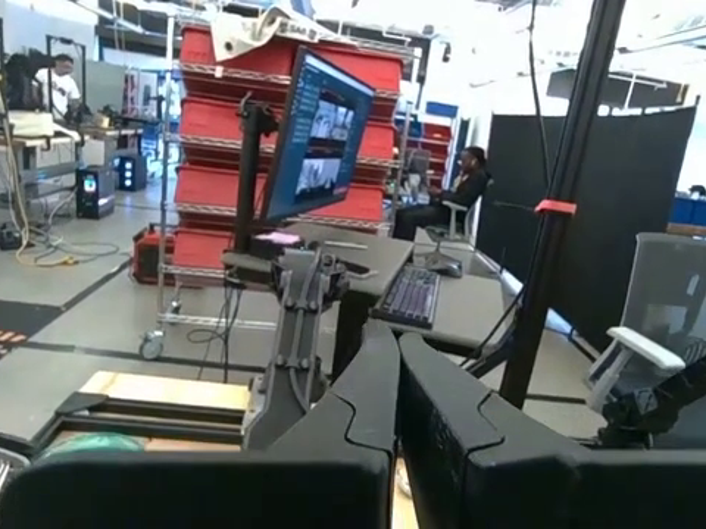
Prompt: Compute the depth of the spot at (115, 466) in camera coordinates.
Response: The camera is 3.5 centimeters from the spot at (115, 466).

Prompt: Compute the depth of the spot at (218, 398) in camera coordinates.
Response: The camera is 88.3 centimeters from the spot at (218, 398).

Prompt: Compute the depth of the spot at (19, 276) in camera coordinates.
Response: The camera is 309.1 centimeters from the spot at (19, 276).

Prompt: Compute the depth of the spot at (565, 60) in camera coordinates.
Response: The camera is 449.9 centimeters from the spot at (565, 60).

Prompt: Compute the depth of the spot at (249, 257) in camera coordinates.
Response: The camera is 127.7 centimeters from the spot at (249, 257).

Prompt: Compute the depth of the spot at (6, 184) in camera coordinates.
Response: The camera is 369.8 centimeters from the spot at (6, 184).

